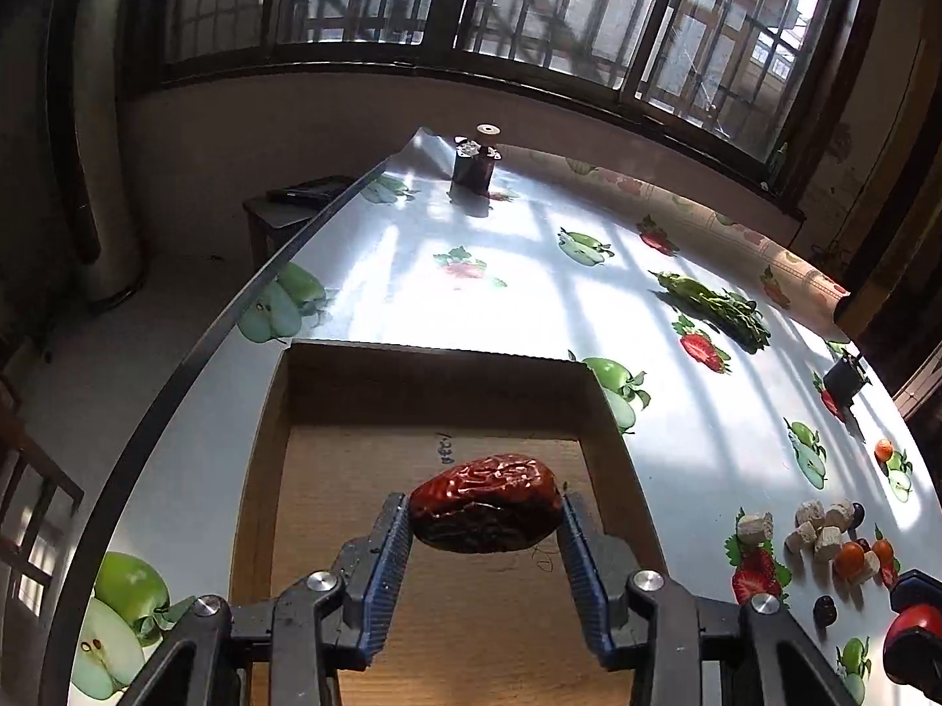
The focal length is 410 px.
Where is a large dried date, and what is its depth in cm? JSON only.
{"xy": [492, 504], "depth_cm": 10.9}
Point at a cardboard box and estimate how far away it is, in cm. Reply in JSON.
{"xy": [485, 700], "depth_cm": 15.5}
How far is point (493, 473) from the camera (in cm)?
11.5
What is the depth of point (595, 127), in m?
0.975
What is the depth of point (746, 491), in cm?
27.9
